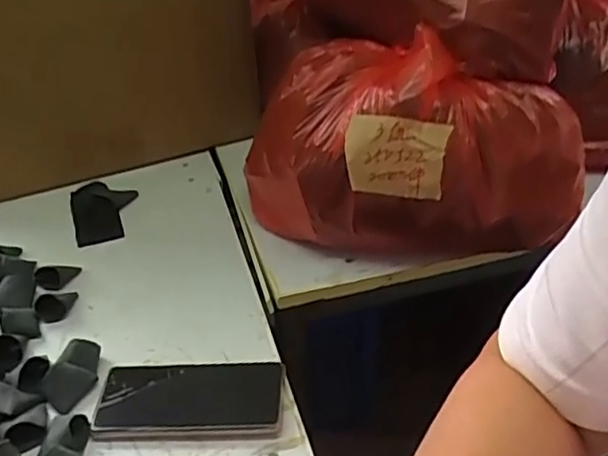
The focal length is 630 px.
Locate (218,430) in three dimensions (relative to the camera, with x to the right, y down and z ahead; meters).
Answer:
(-0.072, 0.170, 0.527)

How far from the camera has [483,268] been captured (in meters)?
0.74

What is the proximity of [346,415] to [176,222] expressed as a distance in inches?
18.37

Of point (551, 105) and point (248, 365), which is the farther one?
point (551, 105)

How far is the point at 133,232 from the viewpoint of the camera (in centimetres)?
77.0

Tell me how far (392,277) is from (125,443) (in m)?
0.32

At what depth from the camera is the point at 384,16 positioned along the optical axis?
0.66m

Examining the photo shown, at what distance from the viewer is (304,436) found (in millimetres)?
526

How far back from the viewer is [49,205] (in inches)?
33.56

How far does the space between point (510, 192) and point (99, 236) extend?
47.0 centimetres

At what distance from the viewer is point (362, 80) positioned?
0.63m

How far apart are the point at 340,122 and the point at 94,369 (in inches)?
13.10

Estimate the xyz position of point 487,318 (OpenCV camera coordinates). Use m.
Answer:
(0.309, 0.153, 1.059)

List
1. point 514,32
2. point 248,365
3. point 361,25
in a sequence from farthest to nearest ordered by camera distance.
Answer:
point 361,25, point 514,32, point 248,365

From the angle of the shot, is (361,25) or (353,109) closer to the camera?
(353,109)

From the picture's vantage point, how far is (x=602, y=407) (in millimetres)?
315

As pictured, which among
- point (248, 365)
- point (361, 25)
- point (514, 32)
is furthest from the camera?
point (361, 25)

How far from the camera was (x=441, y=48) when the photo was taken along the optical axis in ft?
2.06

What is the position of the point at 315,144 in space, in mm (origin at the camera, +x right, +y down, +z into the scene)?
(12, -84, 633)

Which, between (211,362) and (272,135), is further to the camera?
(272,135)

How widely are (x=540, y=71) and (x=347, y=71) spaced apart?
0.695 ft

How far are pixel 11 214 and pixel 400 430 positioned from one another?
0.72 meters

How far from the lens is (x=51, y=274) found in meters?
0.69
